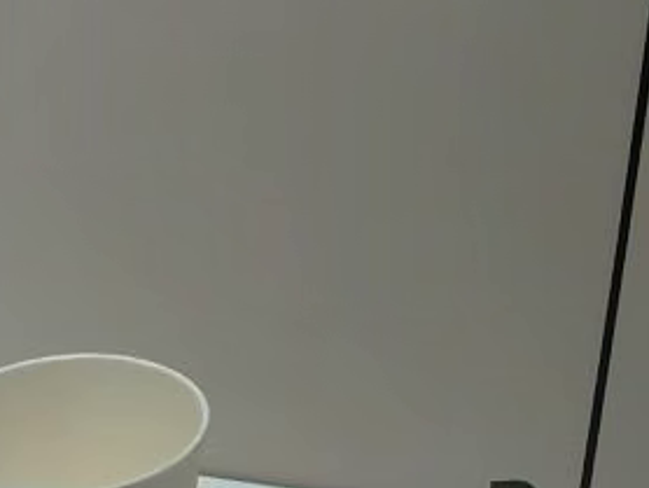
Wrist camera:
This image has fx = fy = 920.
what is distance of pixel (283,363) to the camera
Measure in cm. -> about 42.9cm
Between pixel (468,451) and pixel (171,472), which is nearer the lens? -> pixel (171,472)
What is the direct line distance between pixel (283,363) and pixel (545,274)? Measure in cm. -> about 12.6cm
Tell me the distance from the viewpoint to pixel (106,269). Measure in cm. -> about 43.1cm
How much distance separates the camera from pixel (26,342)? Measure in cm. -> about 45.4cm
